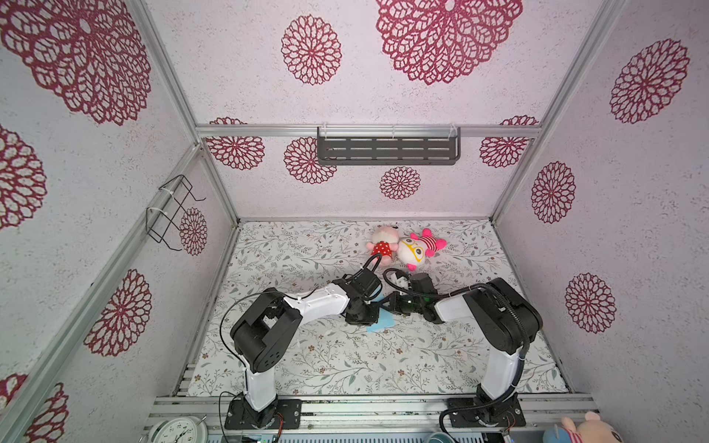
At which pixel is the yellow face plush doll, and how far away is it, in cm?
(413, 250), 102.3 cm
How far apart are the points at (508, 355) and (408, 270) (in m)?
0.521
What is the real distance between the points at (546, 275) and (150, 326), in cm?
127.2
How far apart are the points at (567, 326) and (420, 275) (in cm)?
50.9
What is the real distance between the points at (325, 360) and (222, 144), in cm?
83.7
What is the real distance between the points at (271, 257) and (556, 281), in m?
1.031
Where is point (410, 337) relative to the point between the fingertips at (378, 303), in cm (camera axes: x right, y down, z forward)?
9.7, 9.7, -7.4
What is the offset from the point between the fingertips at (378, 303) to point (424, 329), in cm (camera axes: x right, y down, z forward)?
14.8, 7.4, -5.4
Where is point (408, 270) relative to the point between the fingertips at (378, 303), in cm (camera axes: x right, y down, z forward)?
11.7, -11.2, 6.5
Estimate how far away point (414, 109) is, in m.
0.916
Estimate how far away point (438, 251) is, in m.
1.106
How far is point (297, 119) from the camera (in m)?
0.934
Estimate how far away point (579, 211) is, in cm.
82.6
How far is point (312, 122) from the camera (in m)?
0.941
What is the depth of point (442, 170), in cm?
110.2
